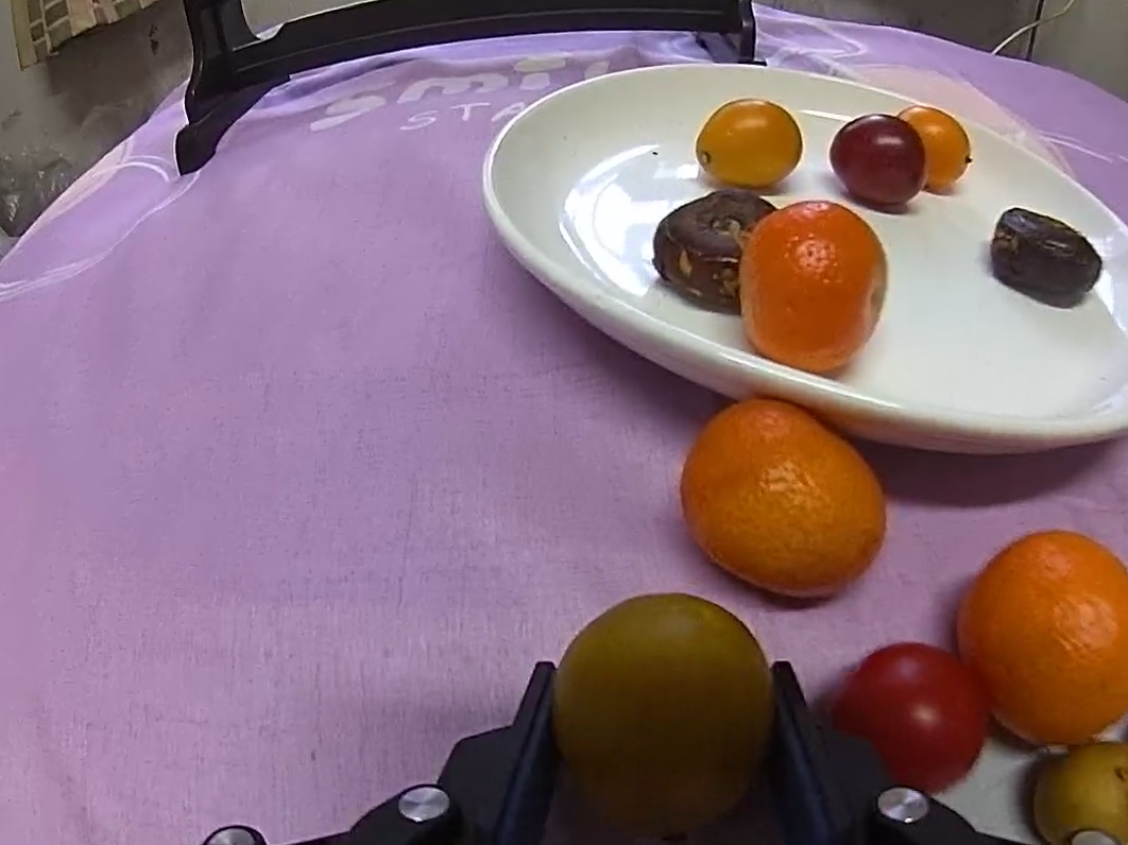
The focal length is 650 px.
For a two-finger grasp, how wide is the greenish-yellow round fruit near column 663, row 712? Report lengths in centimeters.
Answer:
Probably around 3.6 cm.
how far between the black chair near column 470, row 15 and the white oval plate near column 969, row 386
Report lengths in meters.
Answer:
They're about 0.367 m apart.
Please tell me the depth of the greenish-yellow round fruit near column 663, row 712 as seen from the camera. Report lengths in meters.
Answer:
That's 0.095 m.
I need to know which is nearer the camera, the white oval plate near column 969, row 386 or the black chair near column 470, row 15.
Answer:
The white oval plate, by the look of it.
